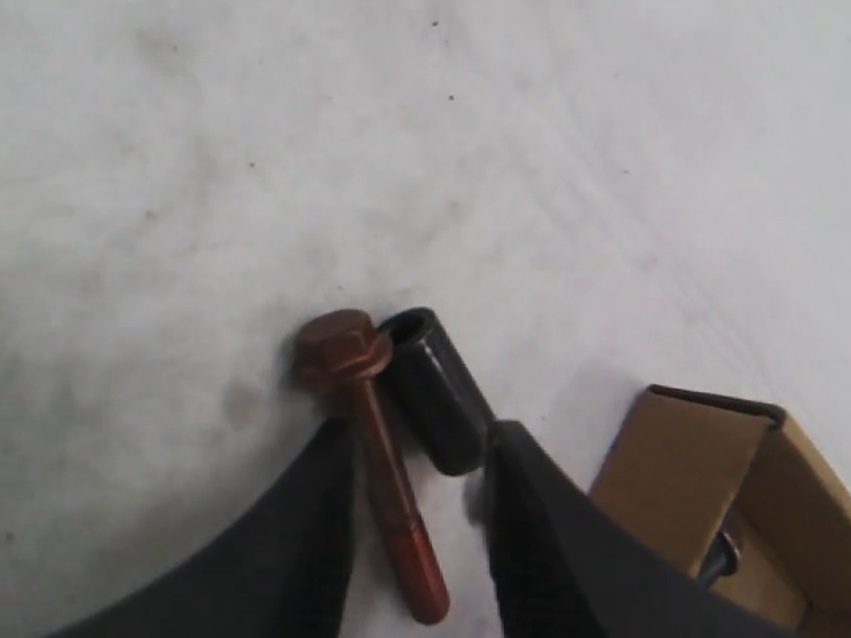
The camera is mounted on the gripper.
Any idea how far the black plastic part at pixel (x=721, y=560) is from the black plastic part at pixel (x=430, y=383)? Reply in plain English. The distance is about 4.6 inches.
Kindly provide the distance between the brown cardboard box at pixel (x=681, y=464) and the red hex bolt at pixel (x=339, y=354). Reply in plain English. It comes to 4.0 inches.
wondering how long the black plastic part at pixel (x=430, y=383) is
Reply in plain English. around 1.5 inches
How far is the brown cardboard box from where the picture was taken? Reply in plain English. Close to 6.7 inches.
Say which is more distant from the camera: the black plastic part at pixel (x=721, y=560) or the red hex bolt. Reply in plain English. It would be the black plastic part.
